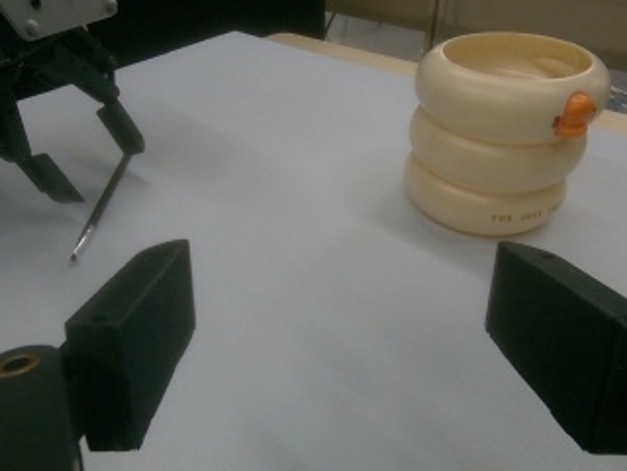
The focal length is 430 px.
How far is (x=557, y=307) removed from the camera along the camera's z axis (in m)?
0.081

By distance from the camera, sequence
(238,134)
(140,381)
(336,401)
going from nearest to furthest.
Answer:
(140,381)
(336,401)
(238,134)

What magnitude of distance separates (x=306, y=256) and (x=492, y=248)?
4.59 inches

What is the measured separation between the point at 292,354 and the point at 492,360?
9.8 cm

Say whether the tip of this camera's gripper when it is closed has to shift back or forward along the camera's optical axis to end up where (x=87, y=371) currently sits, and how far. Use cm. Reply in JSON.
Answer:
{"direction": "back", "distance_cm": 4.8}

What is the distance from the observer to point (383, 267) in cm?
25.8

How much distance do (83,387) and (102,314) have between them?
0.44 inches

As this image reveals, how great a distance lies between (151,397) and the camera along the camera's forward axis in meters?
0.074

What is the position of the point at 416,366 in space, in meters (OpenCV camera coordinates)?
(0.050, 0.063, 0.208)

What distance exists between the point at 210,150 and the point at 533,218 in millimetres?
255

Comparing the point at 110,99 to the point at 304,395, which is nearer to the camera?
the point at 304,395

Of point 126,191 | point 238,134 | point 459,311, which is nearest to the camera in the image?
point 459,311

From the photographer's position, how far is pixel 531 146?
0.229 m

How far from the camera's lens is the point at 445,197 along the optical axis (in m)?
0.266

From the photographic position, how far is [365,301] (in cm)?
23.9

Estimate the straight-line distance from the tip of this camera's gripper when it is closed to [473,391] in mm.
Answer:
127

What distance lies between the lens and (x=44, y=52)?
0.263 m

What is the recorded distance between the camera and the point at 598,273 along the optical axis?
0.251 meters

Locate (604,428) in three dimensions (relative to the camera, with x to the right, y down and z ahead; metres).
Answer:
(0.049, 0.033, 0.073)

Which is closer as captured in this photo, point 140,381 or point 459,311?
point 140,381

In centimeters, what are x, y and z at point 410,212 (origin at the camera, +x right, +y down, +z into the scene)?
(6.7, -1.6, 29.7)

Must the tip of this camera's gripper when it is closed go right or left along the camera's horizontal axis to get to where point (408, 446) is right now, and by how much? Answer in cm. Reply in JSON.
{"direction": "right", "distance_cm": 3.4}

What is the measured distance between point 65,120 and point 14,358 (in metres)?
0.433

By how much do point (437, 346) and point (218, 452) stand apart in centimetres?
11.5

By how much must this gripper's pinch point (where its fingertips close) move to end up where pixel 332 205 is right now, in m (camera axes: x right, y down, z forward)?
(0.008, -0.028, 0.194)

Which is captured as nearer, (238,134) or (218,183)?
(218,183)

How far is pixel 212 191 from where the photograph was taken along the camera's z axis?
0.322 m
